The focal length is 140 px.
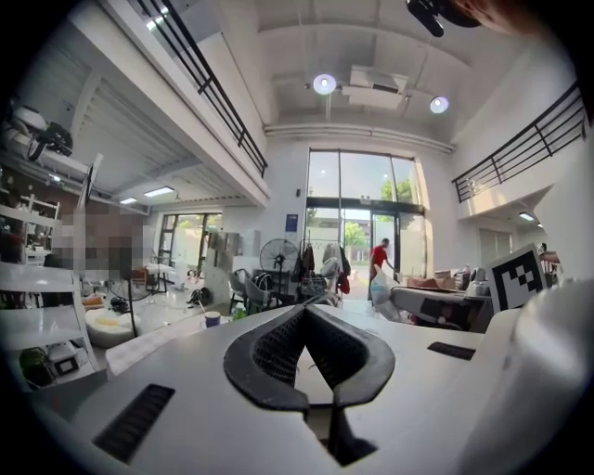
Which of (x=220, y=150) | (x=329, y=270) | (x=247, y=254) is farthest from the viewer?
(x=247, y=254)

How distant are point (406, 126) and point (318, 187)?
3.94 metres

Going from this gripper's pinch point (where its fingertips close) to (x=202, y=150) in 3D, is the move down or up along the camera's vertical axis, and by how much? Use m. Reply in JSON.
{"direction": "up", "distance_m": 1.201}

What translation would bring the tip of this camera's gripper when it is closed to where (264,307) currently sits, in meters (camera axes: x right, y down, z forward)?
(-0.488, 0.888, 1.596)

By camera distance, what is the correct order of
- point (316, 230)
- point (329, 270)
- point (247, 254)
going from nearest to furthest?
point (329, 270) → point (247, 254) → point (316, 230)

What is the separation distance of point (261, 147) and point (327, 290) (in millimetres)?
4251

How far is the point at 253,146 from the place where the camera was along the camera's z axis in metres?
3.03

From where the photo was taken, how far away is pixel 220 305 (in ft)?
9.52

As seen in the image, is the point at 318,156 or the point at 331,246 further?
the point at 318,156

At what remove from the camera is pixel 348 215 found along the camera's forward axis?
377.3 centimetres

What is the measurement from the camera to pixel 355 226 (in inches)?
146.34

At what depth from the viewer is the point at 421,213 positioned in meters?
3.51

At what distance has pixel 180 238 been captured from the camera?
4.25m

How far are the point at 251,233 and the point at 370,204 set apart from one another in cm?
331.5

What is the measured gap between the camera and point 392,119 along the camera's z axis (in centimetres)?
347.6

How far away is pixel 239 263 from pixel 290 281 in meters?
1.33

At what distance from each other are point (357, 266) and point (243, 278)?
2.85 meters

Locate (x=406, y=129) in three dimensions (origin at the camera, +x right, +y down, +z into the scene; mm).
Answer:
(3512, -3601, 3378)

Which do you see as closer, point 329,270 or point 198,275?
point 329,270

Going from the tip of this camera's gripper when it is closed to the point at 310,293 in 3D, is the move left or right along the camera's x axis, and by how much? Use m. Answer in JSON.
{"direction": "right", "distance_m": 0.158}

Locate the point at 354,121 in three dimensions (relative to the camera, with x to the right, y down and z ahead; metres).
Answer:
(1.676, -3.683, 3.587)

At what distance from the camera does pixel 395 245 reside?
11.497ft

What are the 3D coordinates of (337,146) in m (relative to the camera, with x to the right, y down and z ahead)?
(1.144, -2.882, 3.966)

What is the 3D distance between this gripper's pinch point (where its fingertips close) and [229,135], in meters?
2.55

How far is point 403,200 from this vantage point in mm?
3655

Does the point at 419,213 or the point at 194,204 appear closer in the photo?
the point at 419,213

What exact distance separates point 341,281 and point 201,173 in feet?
12.91
